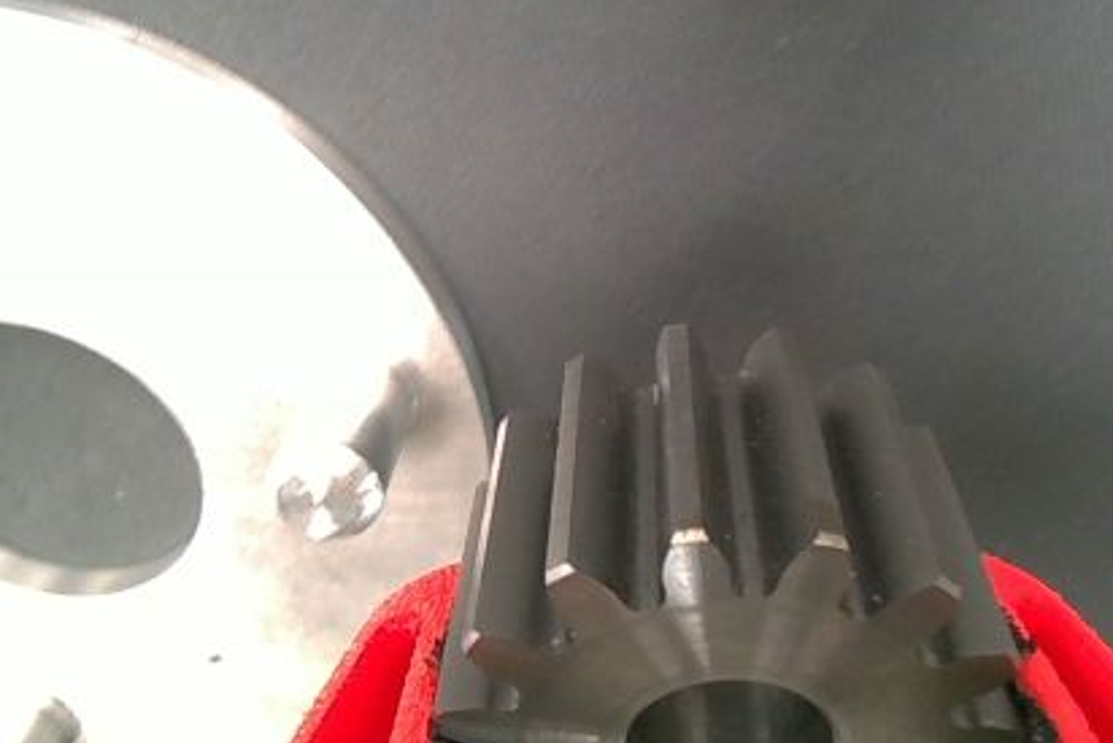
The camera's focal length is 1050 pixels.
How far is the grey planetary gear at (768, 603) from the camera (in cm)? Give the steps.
Real span ≈ 4.0 cm
Edges: (440, 713), (968, 537)
Apparent span = sqrt((968 - 440)^2 + (713 - 537)^2) = 557 px
Depth = focal length * real span / apparent span = 1050 * 4.0 / 557 = 7.5 cm
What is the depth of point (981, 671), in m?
0.072
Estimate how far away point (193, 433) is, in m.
0.142
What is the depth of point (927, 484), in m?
0.081
